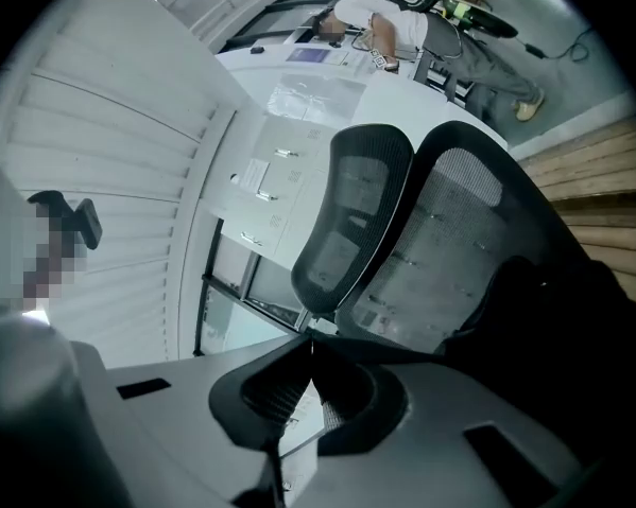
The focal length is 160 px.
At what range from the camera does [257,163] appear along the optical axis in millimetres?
915

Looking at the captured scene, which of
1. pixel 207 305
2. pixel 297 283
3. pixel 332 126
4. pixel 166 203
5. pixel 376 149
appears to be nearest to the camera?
pixel 376 149

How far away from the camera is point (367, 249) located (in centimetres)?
28.1

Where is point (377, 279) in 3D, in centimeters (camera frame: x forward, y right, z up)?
(34.1, 13.1, -5.6)

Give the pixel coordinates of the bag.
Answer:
[571,334]

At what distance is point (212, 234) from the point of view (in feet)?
6.03

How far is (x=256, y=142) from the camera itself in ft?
2.96

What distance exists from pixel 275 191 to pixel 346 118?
66.6 centimetres

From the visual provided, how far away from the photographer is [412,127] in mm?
701

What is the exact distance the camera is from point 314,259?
353mm

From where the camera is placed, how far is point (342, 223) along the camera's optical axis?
306 millimetres

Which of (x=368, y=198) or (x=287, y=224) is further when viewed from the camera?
(x=287, y=224)

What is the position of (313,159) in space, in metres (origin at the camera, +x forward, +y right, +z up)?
(0.856, -0.022, 0.549)

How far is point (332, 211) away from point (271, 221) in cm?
70.0

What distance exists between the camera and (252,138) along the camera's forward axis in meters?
1.35

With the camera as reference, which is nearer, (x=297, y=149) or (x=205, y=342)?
(x=297, y=149)

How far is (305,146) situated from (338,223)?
2.626ft

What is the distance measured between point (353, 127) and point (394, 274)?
0.28 meters
